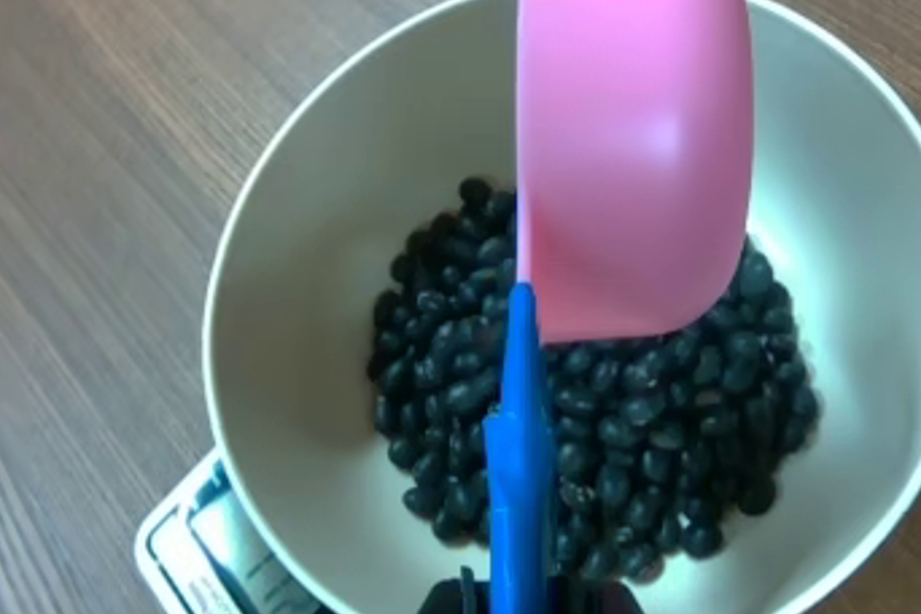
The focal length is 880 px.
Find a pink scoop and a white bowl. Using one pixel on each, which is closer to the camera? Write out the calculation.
Pink scoop: at (634, 22), depth ≈ 12.5 cm
White bowl: at (399, 130), depth ≈ 24.2 cm
Compare the depths: 12.5 < 24.2
Closer: pink scoop
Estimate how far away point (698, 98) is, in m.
0.124
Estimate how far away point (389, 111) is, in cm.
23.7
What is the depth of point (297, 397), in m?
0.225
